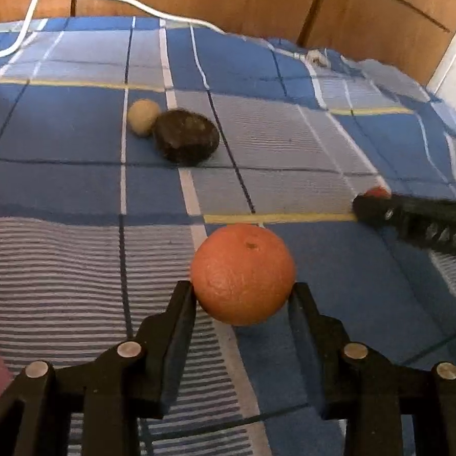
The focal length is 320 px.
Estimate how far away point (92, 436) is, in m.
0.04
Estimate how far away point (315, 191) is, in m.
0.22
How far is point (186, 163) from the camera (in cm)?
20.2
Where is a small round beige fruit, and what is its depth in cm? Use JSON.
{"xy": [142, 116], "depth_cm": 20.2}
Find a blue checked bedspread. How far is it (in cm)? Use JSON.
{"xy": [64, 167], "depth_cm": 17.0}
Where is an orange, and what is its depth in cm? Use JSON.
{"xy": [243, 274], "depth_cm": 10.3}
